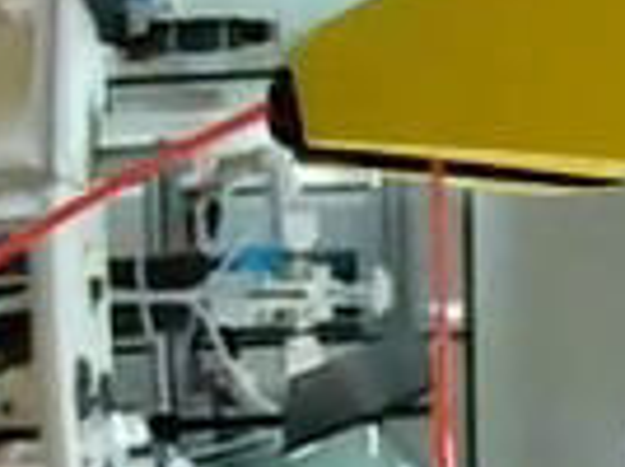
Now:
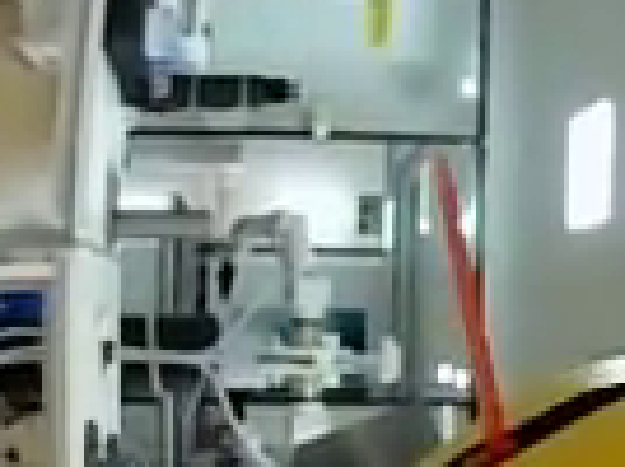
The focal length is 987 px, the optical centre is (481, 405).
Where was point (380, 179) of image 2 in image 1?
hidden
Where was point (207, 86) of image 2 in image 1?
[186, 31]
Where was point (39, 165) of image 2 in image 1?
[19, 111]
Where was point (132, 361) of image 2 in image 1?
[122, 303]
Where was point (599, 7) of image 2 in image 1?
out of view
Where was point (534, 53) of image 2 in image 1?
out of view
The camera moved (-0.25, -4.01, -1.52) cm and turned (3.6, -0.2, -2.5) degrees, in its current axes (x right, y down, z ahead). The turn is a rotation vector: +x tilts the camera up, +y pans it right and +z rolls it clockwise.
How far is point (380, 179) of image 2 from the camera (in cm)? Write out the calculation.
Match in image 1: hidden, so can't triangulate
Estimated depth: about 591.0 cm
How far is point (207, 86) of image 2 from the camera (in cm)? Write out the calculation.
Match in image 1: (186, 31)
Lens distortion: too large to triangulate
Estimated depth: about 486.3 cm
